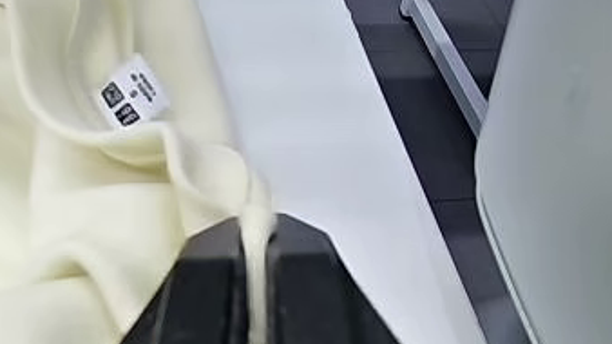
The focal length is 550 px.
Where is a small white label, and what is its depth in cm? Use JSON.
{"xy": [134, 96], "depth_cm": 13.3}
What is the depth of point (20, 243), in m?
0.111
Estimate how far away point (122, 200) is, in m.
0.108
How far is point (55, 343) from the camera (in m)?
0.088
